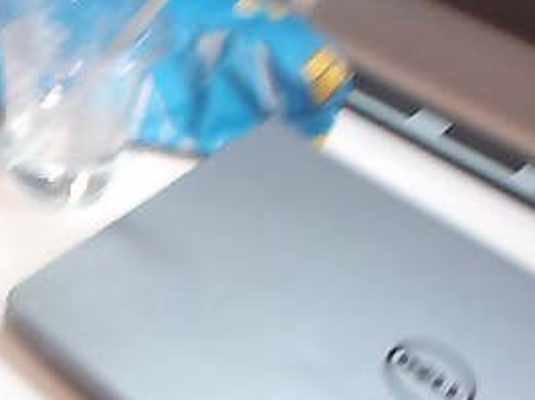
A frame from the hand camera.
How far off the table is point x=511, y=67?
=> 1.5 in
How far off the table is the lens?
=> 13.1 in
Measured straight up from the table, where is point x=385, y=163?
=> 0.0 in
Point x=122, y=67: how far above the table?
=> 3.7 in
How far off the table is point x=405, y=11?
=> 1.6 in
